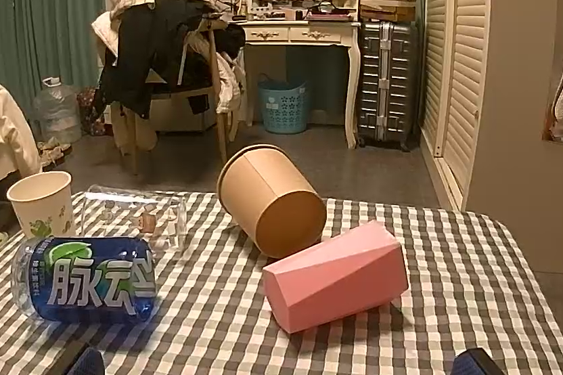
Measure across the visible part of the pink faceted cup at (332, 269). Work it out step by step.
Actual span ≈ 5.8 cm
Edges: (321, 242), (352, 315)
Apparent span = √((352 - 321)² + (315 - 242)²) = 79 px
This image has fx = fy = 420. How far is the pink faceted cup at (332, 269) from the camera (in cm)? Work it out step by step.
Depth = focal length · actual span / apparent span = 420 · 5.8 / 79 = 30.8 cm
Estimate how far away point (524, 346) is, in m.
0.269
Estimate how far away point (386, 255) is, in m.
0.297
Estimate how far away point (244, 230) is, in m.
0.397
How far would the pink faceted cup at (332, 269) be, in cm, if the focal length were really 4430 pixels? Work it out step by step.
Depth = focal length · actual span / apparent span = 4430 · 5.8 / 79 = 325.2 cm
